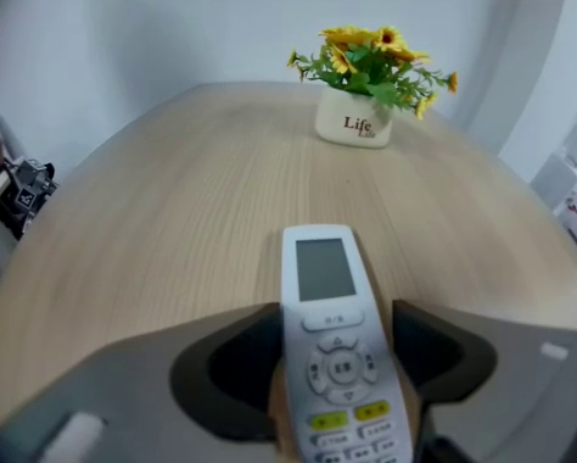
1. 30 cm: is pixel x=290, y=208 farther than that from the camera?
no
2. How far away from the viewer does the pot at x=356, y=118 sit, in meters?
about 0.228 m
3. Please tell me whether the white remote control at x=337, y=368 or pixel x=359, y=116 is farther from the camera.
pixel x=359, y=116
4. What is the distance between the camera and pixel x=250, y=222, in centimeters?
about 15.7 cm
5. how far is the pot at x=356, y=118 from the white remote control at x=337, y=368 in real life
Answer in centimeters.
about 28.9 cm
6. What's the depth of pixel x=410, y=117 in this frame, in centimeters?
about 39.1 cm
